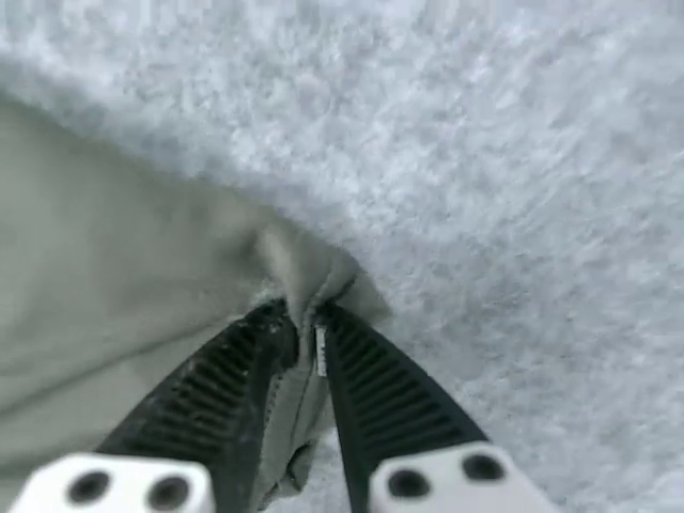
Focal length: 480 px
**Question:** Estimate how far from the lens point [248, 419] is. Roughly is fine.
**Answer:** roughly 4 inches

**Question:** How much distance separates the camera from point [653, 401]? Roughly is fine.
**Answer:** roughly 5 inches

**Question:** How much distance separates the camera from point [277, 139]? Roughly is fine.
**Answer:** roughly 4 inches

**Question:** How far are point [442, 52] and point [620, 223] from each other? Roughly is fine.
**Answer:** roughly 2 inches

